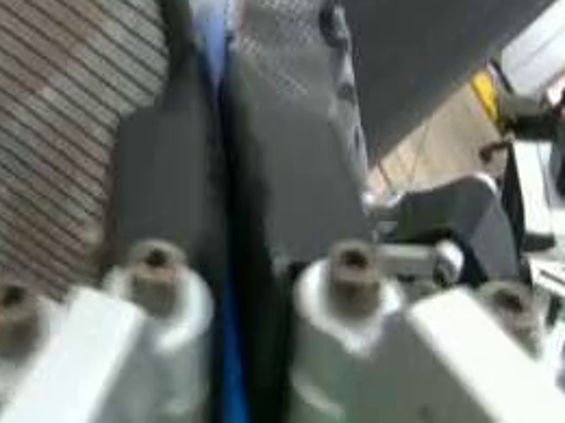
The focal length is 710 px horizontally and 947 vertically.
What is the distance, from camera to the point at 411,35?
0.754 metres

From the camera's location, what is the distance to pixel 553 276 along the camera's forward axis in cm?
27.1

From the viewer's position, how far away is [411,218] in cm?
27.4

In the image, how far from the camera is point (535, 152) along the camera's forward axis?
310mm
